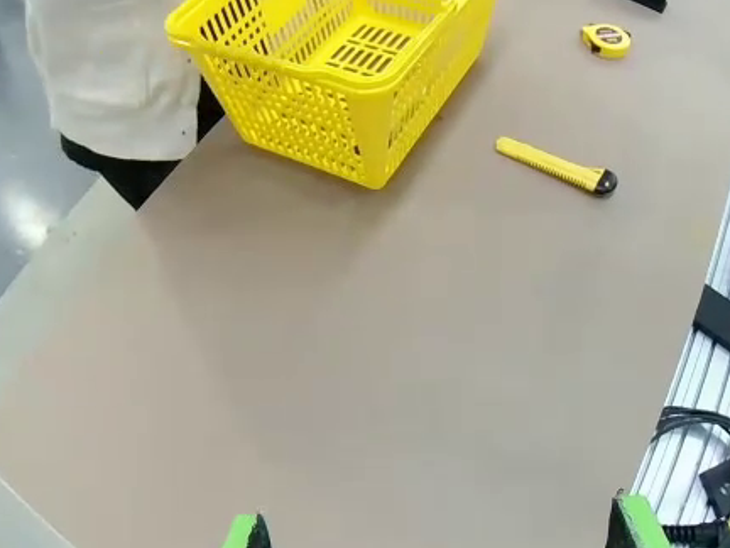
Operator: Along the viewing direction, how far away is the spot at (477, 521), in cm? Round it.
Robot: I'd estimate 47 centimetres.
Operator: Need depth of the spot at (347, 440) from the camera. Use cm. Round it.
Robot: Roughly 52 centimetres.
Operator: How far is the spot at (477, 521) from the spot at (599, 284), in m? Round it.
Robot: My estimate is 0.27 metres.
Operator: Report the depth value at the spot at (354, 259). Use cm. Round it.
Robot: Roughly 62 centimetres.
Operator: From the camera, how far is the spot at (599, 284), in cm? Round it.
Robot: Estimated at 58 centimetres.
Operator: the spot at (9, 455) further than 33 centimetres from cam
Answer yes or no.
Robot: Yes
